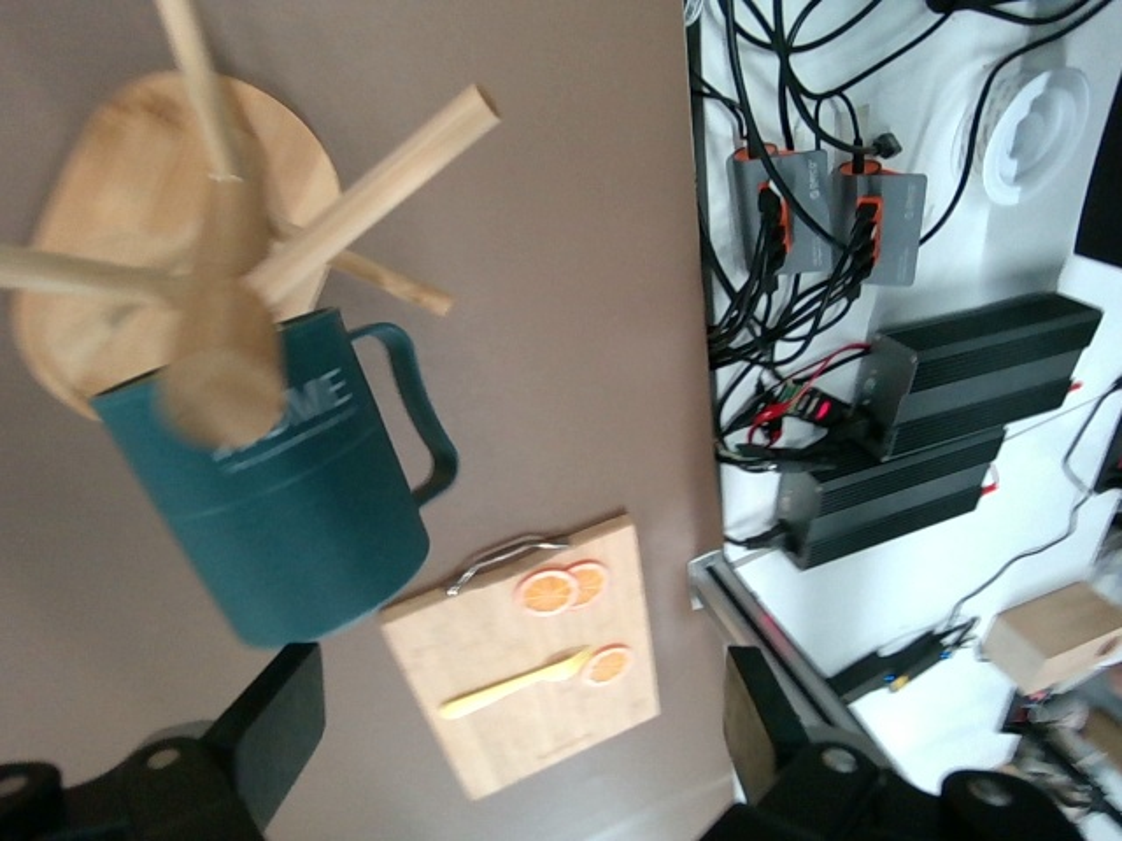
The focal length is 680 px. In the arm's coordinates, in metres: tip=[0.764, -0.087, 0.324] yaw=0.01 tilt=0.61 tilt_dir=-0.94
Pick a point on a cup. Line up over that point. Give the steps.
Cup: at (298, 526)
Spot straight below the gripper: (345, 263)
Offset right in the image ≈ -0.044 m
Offset up in the image ≈ 0.014 m (measured parallel to the ground, though from here the point appears below the landing spot)
Image right, in the arm's axes = (cos(yaw), sin(yaw)) = (cos(0.01), sin(0.01)) = (1.000, 0.010)
Image up, in the arm's axes = (-sin(yaw), cos(yaw)) = (-0.010, 1.000)
Move = offset right * image right + offset up * image up = -0.044 * (1.000, 0.010) + 0.014 * (-0.010, 1.000) = (-0.044, 0.014) m
Target = tip + move = (0.764, -0.087) + (-0.044, 0.014) = (0.720, -0.073) m
Distance to move = sqrt((-0.044)^2 + 0.014^2) = 0.046 m
Lined up to begin with (within 0.02 m)? 0.046 >= 0.02, so no
